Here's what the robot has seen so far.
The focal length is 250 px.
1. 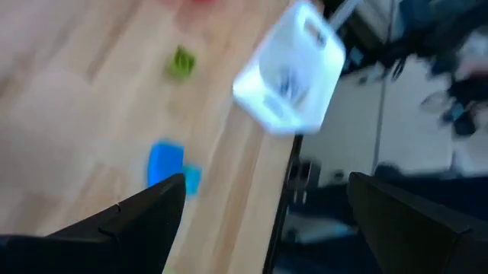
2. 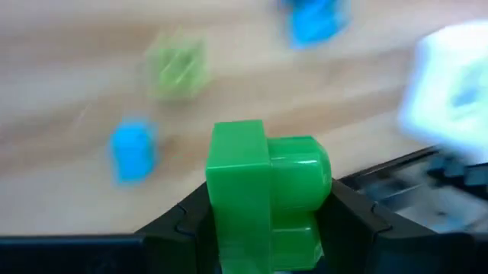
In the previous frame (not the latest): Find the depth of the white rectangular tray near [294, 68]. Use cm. 45.8 centimeters
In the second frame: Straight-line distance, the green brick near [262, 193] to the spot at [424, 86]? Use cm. 28.3 centimeters
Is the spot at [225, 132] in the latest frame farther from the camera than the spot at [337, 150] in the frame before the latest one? no
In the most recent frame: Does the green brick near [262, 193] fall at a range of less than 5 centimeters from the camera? no
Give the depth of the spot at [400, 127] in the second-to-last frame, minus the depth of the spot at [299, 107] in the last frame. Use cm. 229.9 centimeters
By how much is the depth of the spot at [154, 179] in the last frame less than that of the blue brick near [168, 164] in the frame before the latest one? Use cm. 7.9 centimeters
